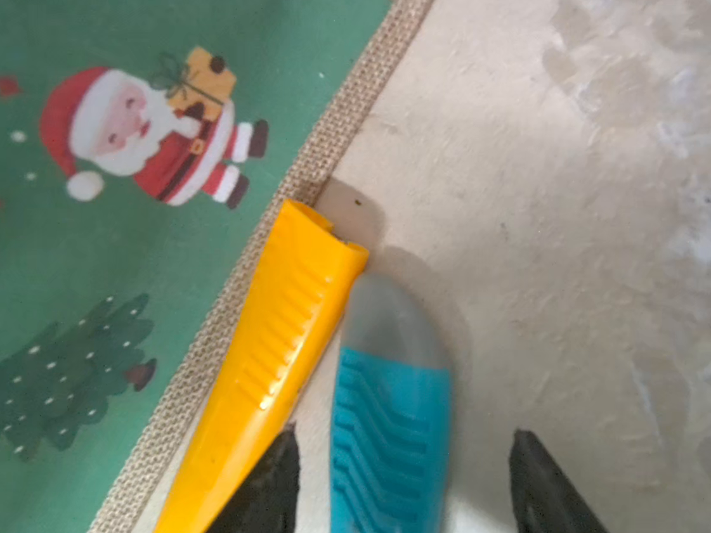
Does the gap between the lens and the point at (x=164, y=238) exceed 28 cm? (yes/no)
Answer:
no
I'd like the distance from the camera to the point at (x=396, y=41). Report lengths in cm.
Answer:
13.8
Is the point at (x=484, y=305) nearer the camera than the point at (x=226, y=194), or is it the reverse?
Answer:
point at (x=484, y=305)
Need to know the nearer one: the point at (x=215, y=142) or the point at (x=482, y=203).
Answer:
point at (x=482, y=203)
What's the depth to the point at (x=397, y=179), in cm?
Answer:
13.6
